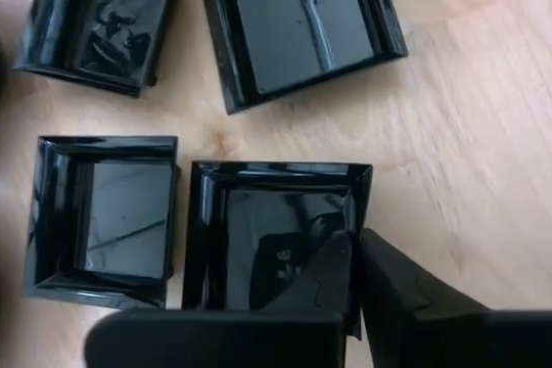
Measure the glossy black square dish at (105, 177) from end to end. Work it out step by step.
True size ≈ 6.4 cm
Endpoints: (94, 304), (108, 137)
Size in the image = sqrt((108 - 94)^2 + (304 - 137)^2) = 168 px
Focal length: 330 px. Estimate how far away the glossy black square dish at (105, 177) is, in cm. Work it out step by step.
Distance = focal length * true size / size in the image = 330 * 6.4 / 168 = 12.6 cm
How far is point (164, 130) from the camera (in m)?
0.136
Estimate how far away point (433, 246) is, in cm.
11.0
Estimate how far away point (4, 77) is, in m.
0.153
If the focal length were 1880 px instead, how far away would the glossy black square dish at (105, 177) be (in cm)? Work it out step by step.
Distance = focal length * true size / size in the image = 1880 * 6.4 / 168 = 71.6 cm
